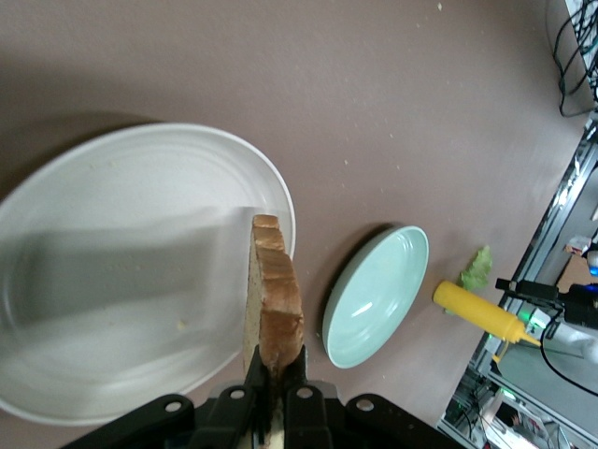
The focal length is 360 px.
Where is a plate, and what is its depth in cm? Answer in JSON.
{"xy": [375, 292], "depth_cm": 49.7}
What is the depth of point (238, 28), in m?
0.22
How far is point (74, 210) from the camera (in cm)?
18.4
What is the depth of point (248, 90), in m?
0.24
